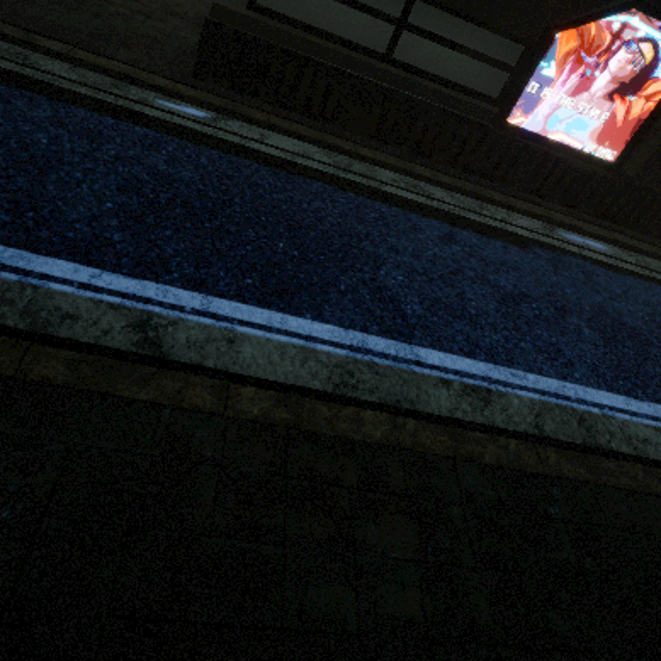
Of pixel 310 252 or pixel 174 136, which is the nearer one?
pixel 310 252

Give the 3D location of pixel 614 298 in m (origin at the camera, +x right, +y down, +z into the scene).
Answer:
(3.72, -0.43, 6.99)

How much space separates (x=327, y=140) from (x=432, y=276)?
2764 millimetres

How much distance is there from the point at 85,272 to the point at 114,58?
406cm

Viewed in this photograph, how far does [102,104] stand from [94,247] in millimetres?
2503

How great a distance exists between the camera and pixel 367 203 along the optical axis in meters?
6.43

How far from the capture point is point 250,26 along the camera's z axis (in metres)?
6.68

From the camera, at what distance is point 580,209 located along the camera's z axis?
8.70m

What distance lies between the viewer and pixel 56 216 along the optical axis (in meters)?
4.39

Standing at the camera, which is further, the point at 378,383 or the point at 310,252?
the point at 310,252

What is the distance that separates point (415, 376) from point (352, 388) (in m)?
0.62

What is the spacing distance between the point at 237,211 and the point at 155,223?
87 cm

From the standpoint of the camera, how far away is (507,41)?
23.6 feet

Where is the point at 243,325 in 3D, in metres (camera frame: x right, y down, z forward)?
(-0.67, -0.05, 4.28)

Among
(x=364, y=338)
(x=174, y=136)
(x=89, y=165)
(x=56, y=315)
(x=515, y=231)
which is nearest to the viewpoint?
(x=56, y=315)

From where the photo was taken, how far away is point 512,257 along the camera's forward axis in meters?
6.77

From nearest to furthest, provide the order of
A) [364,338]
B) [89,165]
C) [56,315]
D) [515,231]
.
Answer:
[56,315], [364,338], [89,165], [515,231]

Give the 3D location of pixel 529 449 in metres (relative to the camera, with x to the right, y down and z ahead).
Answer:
(1.59, 0.93, 4.40)

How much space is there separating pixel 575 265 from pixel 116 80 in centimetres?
639

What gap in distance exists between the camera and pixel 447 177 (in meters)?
7.85

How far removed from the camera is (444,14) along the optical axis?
6924 millimetres

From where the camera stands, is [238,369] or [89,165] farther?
[89,165]

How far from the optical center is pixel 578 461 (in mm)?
4508
